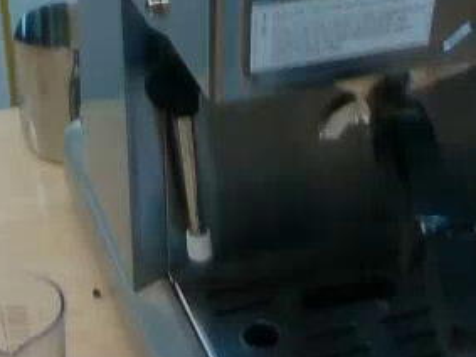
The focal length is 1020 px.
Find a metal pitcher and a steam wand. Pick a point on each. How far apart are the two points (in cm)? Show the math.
Metal pitcher: pixel (46, 78), depth ≈ 67.8 cm
Steam wand: pixel (187, 187), depth ≈ 49.0 cm
Difference across the image ≈ 13.3 cm
Depth difference = 67.8 - 49.0 = 18.8 cm
Total distance = sqrt(difference across the image^2 + depth difference^2) = sqrt(13.3^2 + 18.8^2) = 23.0 cm
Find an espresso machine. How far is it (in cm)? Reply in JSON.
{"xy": [411, 160], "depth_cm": 37.4}
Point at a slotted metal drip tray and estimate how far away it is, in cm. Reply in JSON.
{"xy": [402, 351], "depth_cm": 49.6}
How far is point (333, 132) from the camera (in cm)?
46.2
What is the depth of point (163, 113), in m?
0.475
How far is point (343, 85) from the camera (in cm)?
41.3
